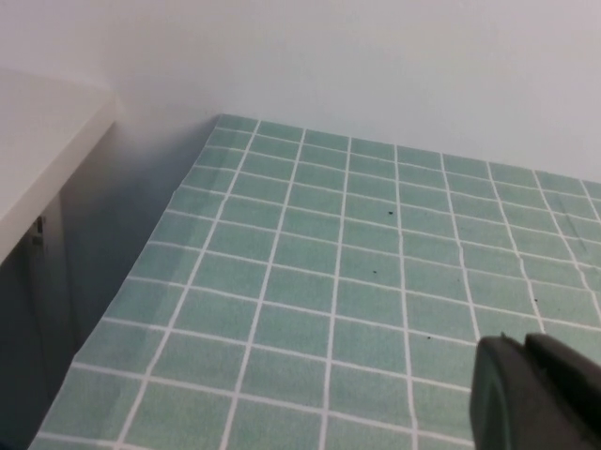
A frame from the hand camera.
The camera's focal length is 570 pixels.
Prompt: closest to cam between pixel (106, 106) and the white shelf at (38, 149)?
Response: white shelf at (38, 149)

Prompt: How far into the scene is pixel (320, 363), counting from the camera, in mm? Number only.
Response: 316

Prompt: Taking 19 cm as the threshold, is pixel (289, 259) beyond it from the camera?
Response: Yes.

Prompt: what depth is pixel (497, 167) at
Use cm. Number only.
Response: 53.3

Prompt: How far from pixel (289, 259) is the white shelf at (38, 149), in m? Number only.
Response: 0.227

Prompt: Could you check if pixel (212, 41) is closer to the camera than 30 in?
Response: Yes.

